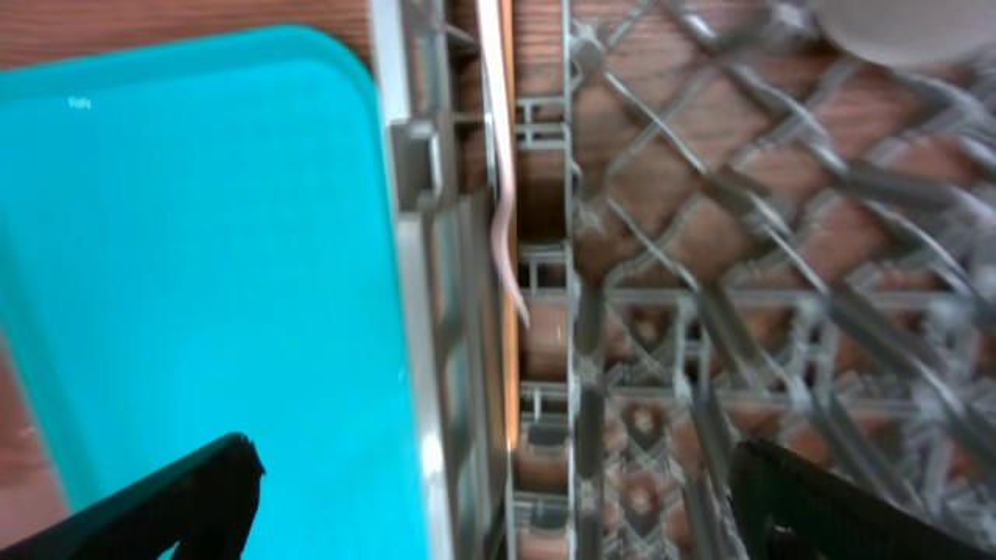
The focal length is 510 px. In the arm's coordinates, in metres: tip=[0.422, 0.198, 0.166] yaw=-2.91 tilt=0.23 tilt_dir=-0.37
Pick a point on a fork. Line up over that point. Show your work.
Fork: at (501, 203)
Where the gripper would land: (558, 256)
Gap right in the image ≈ -0.025 m
Gap up in the image ≈ 0.026 m
Image right, in the arm's axes = (cos(yaw), sin(yaw)) = (cos(-2.91), sin(-2.91)) = (-0.973, -0.230)
Image up, in the arm's axes = (-sin(yaw), cos(yaw)) = (0.230, -0.973)
Move = gap right * image right + gap up * image up = -0.025 * (-0.973, -0.230) + 0.026 * (0.230, -0.973) = (0.030, -0.020) m
New position = tip + move = (0.422, 0.198) + (0.030, -0.020) = (0.452, 0.178) m
Distance to move = sqrt(0.030^2 + (-0.020)^2) = 0.036 m
Already lined up (within 0.02 m)? 0.036 >= 0.02, so no
